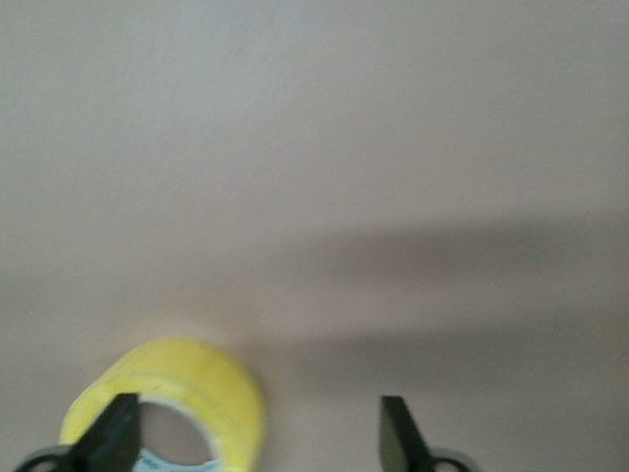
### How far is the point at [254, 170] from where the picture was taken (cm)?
From the lens, the point at [254, 170] is about 27.6 cm away.

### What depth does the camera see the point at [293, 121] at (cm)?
Relative to the camera, the point at [293, 121] sits at a depth of 26.9 cm.

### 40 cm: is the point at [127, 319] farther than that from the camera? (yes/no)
No.

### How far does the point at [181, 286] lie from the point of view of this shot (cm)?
From the viewpoint of this photo, the point at [181, 286] is 29.1 cm away.

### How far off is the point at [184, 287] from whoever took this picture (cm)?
Seen from the camera, the point at [184, 287] lies at a depth of 29.1 cm.

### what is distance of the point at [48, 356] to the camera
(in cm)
Along the camera's viewing axis, the point at [48, 356] is 30.7 cm out.

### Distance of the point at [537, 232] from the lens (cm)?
In camera coordinates, the point at [537, 232] has a depth of 26.8 cm.

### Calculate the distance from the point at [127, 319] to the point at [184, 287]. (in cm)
The distance separating the point at [127, 319] and the point at [184, 287] is roughly 4.5 cm.

